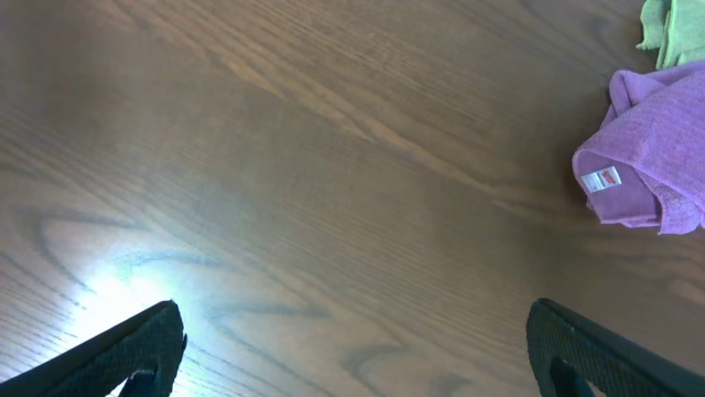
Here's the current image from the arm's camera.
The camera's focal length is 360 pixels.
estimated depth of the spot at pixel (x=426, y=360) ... 0.36 m
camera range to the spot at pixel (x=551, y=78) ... 0.42 m
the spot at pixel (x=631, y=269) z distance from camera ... 0.40 m
